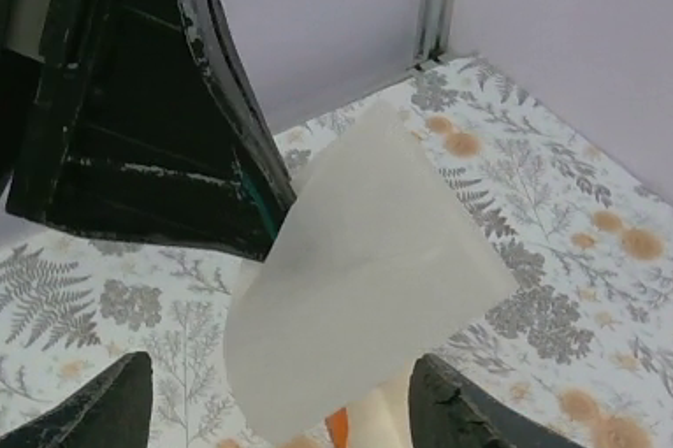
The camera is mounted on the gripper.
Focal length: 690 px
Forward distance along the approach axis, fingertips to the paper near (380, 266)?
The forward distance from the fingertips along the tool axis to the paper near (380, 266) is 5.0cm.
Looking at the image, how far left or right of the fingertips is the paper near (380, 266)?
The lateral move that lines the hand up with the paper near (380, 266) is 2.9cm to the right.
